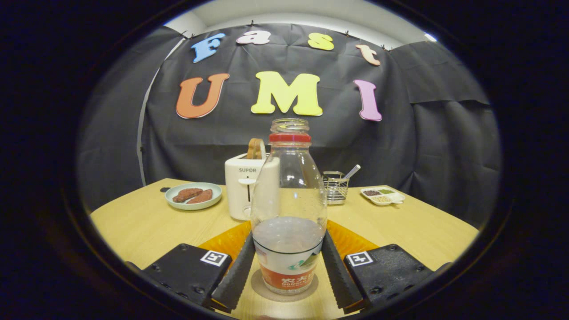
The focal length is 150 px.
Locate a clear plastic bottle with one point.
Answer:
(288, 200)

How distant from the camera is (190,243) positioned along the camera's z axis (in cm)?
19.5

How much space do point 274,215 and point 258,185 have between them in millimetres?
28

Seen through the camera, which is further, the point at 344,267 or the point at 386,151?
the point at 386,151

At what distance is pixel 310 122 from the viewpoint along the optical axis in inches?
25.69

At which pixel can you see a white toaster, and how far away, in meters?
(242, 187), 0.288 meters

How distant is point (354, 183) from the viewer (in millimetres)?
716

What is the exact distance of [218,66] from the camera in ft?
1.894

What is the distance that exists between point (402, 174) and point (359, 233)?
2.526 feet

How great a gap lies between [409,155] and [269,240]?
1066mm

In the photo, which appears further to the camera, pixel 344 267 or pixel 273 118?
pixel 273 118

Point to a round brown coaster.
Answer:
(257, 284)

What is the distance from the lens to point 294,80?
0.632 meters

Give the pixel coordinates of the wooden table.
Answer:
[142, 222]

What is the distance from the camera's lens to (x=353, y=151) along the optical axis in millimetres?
692

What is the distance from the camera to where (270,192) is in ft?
0.311

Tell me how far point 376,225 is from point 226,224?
376mm

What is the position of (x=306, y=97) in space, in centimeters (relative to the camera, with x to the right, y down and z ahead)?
(8.8, -38.7, 64.4)

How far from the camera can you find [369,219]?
1.079 ft

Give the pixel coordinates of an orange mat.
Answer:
(226, 240)

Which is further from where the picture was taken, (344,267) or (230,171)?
(230,171)

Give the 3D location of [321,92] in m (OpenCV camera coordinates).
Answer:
(0.167, -0.432, 0.649)

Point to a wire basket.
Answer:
[335, 187]
